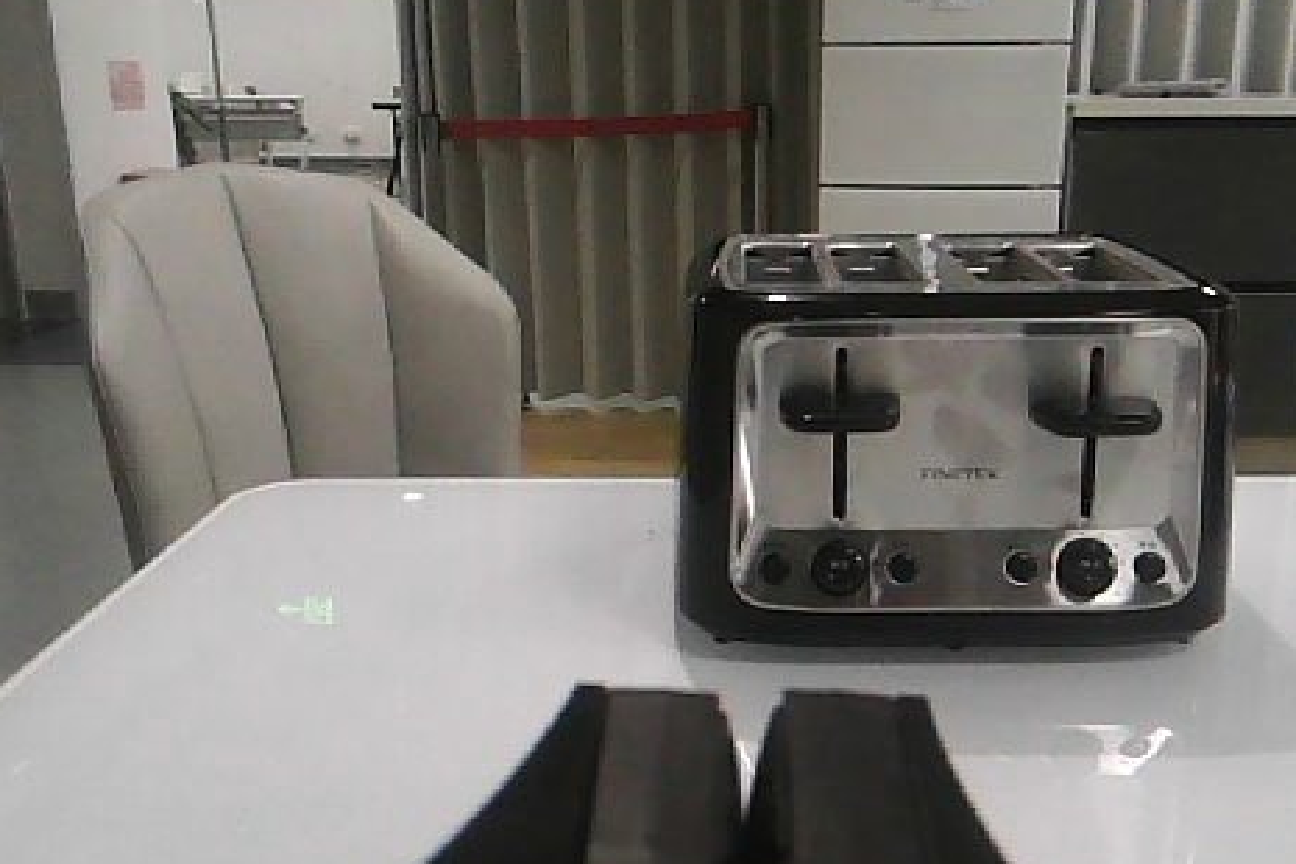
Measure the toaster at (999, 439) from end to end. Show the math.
Physical size ~ 25.0 cm
Edge pixels: (683, 435), (1229, 443)
Size in pixels = sqrt((1229 - 683)**2 + (443 - 435)**2) = 546 px
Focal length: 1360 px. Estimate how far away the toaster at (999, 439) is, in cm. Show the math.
Depth = focal length * physical size / size in pixels = 1360 * 25.0 / 546 = 62.3 cm
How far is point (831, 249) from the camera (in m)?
0.78
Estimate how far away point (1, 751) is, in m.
0.57
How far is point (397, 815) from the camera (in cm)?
51.9
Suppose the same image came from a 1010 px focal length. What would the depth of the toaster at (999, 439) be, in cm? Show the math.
Depth = focal length * physical size / size in pixels = 1010 * 25.0 / 546 = 46.2 cm
